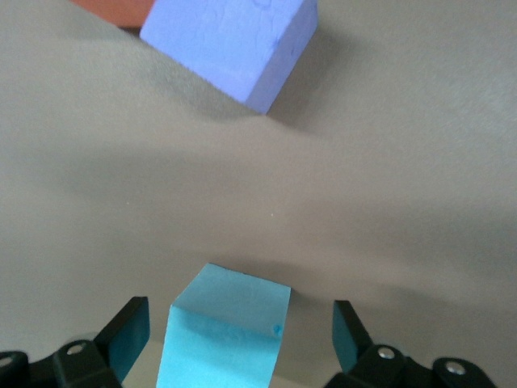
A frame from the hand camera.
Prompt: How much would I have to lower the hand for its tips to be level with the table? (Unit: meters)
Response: The drop is 0.053 meters.

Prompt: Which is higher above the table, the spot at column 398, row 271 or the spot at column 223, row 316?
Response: It's the spot at column 223, row 316.

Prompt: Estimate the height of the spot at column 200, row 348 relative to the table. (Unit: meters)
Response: It's 0.058 meters up.

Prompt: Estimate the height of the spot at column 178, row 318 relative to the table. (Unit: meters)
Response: Its height is 0.057 meters.

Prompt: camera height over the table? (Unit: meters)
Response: It's 0.198 meters up.

